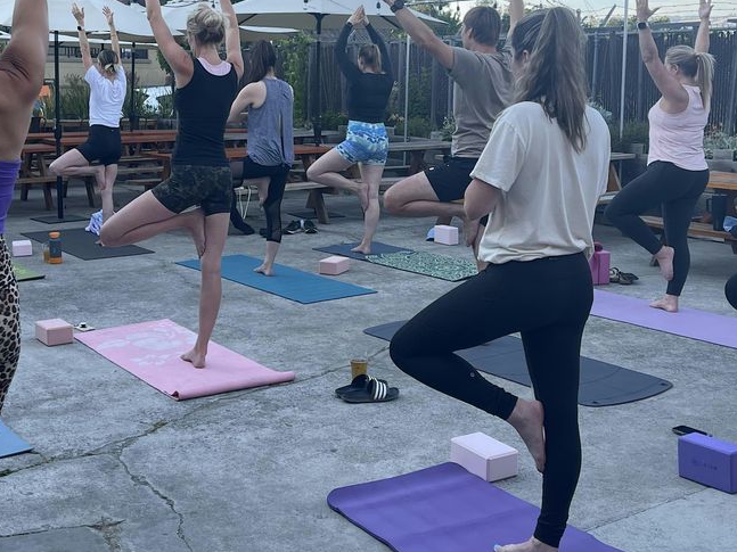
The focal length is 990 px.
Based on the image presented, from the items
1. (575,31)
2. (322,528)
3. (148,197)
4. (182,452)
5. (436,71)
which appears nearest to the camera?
(575,31)

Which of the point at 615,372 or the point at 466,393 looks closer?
the point at 466,393

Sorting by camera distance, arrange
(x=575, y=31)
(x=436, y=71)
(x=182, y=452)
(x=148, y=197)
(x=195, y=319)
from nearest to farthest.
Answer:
(x=575, y=31)
(x=182, y=452)
(x=148, y=197)
(x=195, y=319)
(x=436, y=71)

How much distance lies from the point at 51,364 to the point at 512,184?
3584mm

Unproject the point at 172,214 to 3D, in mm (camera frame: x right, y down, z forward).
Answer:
(-1060, -332, 5275)

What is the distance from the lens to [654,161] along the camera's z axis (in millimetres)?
7297

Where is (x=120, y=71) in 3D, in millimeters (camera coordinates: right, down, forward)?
(-2651, -2184, 10263)

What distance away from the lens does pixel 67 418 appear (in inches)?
190

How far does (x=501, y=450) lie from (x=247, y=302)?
3527 mm

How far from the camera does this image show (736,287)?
4.14 metres

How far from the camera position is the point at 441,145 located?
12968 mm

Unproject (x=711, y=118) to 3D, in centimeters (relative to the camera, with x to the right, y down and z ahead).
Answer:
(439, -203, 1281)

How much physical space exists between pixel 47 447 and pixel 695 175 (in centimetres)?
494

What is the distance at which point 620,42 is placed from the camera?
13.8 m

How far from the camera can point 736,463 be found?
4.17 m

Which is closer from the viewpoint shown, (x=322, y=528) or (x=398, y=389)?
(x=322, y=528)

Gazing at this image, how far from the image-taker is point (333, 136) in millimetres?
15981

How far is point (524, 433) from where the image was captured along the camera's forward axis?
10.9 feet

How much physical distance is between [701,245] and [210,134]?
697 centimetres

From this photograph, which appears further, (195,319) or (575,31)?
(195,319)

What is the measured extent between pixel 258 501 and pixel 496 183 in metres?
1.69

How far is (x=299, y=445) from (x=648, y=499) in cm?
151

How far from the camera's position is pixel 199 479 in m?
4.13
